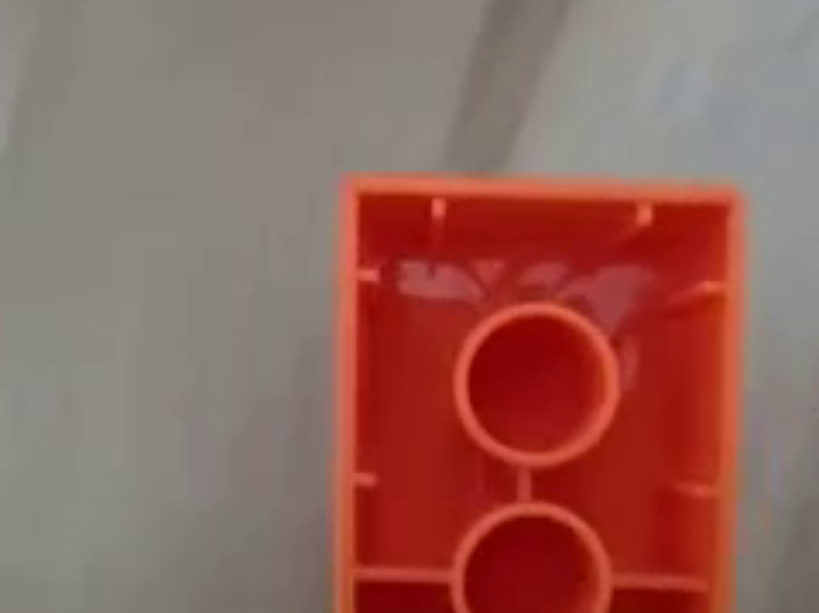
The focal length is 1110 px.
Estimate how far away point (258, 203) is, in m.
0.12
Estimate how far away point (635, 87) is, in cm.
12.3
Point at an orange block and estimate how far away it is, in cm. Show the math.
Location: (543, 292)
Endpoints: (336, 573), (726, 585)
Size in the image = √((726 - 336)² + (585 - 573)²) = 390 px
Actual size ≈ 3.1 cm
Depth = focal length × actual size / size in the image = 1110 × 3.1 / 390 = 8.8 cm
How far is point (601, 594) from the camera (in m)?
0.09
